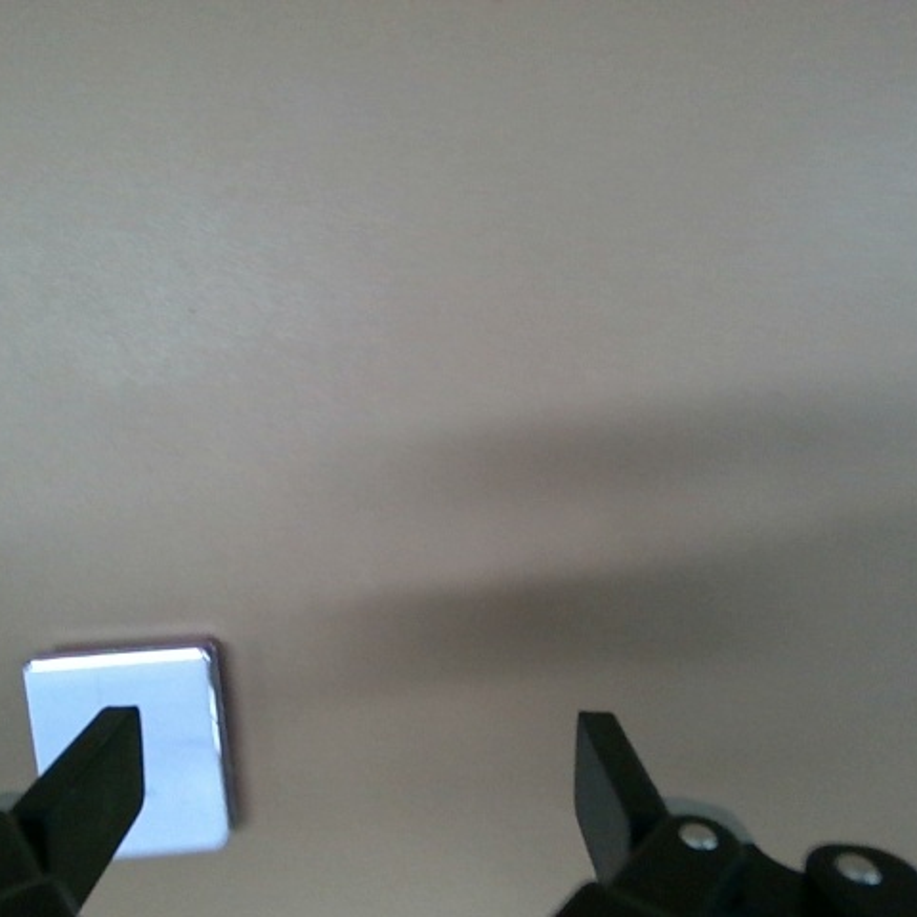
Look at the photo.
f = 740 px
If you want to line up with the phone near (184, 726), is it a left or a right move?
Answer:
left
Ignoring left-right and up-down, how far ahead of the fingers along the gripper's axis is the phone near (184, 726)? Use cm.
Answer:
12
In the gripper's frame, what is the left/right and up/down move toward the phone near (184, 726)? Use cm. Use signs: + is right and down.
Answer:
[-8, 6]
